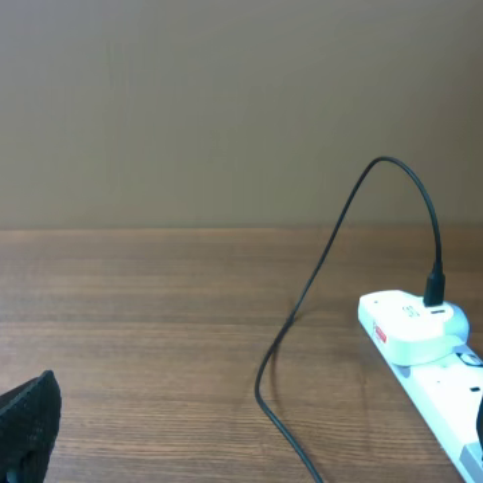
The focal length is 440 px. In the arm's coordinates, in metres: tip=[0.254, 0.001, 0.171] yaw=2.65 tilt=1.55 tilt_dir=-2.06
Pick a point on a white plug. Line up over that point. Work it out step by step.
White plug: pixel (415, 322)
Going straight down, the gripper lands: below the picture
Error right in the picture ≈ 0.104 m
Error up in the picture ≈ 0.196 m
Picture right, in the arm's axes = (cos(yaw), sin(yaw)) = (cos(2.65), sin(2.65)) = (-0.882, 0.472)
Picture up, in the arm's axes = (-sin(yaw), cos(yaw)) = (-0.472, -0.882)
Move = error right × picture right + error up × picture up = 0.104 × (-0.882, 0.472) + 0.196 × (-0.472, -0.882) = (-0.184, -0.124) m
New position = tip + move = (0.254, 0.001) + (-0.184, -0.124) = (0.070, -0.123) m
Length of the move = √((-0.184)² + (-0.124)²) = 0.222 m
Lined up before the move (within 0.02 m)? 0.222 ≥ 0.02, so no
